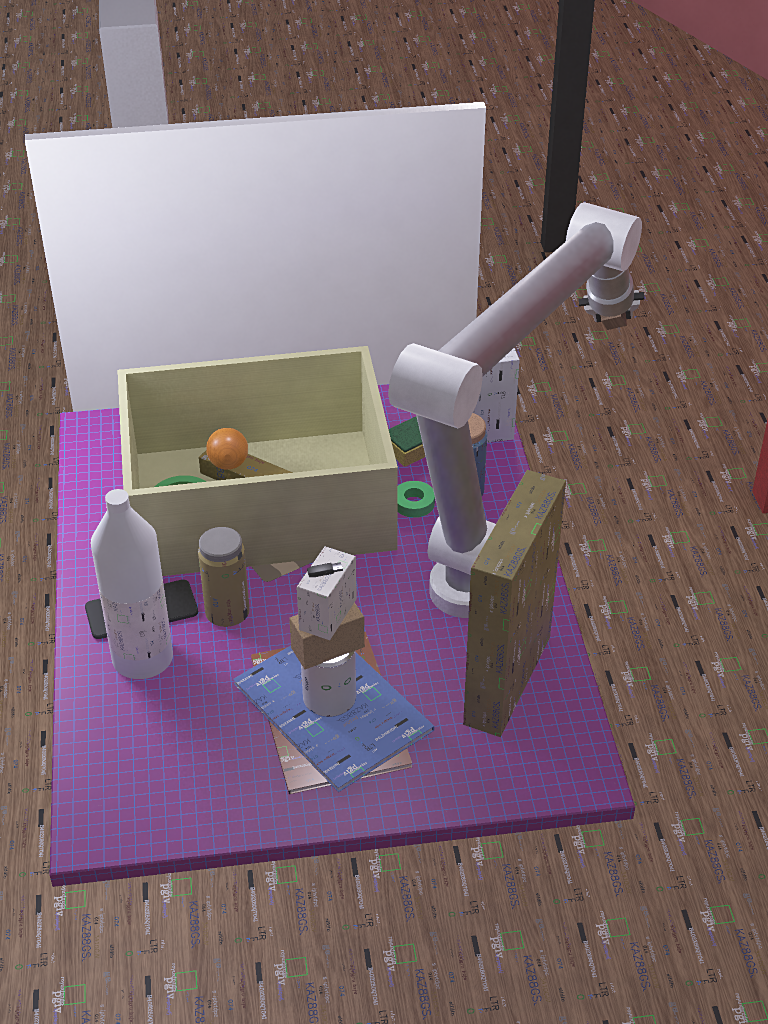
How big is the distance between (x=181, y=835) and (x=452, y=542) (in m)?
0.56

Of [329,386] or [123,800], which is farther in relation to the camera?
[329,386]

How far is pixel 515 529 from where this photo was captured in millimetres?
2001

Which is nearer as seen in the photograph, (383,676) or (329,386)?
(383,676)

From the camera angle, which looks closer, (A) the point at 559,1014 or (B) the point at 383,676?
(B) the point at 383,676

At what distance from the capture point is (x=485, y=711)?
2121 mm

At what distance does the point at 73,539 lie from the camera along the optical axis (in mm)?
2434

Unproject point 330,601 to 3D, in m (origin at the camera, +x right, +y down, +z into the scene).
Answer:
(-0.068, 0.113, 1.976)

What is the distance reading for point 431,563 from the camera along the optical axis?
2.39 m

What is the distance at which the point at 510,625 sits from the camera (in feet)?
6.56

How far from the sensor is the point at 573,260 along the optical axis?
2.22 meters

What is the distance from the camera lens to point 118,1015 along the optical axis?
2.79 m

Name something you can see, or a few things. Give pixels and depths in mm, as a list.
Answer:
- jar (223, 576): 2218 mm
- box (512, 601): 1970 mm

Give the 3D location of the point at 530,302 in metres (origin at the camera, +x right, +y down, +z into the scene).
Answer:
(0.197, -0.281, 2.100)

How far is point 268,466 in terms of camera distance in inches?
98.38

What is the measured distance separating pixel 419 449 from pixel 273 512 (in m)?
0.34

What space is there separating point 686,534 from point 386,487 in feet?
5.08

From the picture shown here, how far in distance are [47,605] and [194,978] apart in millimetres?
1025
